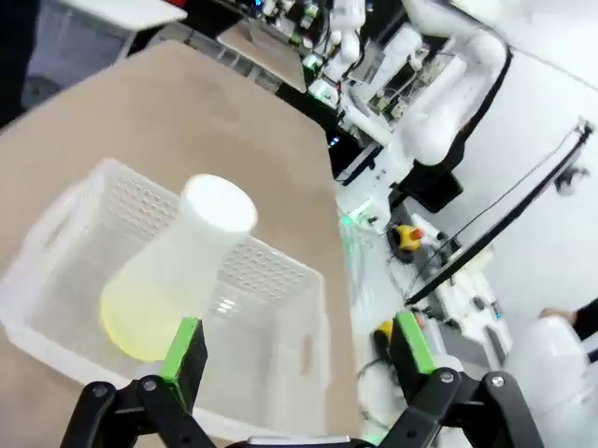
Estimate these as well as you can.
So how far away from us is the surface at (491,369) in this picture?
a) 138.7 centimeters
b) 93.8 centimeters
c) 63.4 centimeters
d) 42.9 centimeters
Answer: b
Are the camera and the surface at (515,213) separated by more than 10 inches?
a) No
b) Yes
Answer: b
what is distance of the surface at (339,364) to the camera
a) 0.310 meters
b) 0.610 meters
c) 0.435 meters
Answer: c
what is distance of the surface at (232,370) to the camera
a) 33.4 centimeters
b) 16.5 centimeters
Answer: a
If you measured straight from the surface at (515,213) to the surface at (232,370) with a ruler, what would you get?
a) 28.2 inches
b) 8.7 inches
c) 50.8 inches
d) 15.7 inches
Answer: a
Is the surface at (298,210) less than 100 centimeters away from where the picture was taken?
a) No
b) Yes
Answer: b
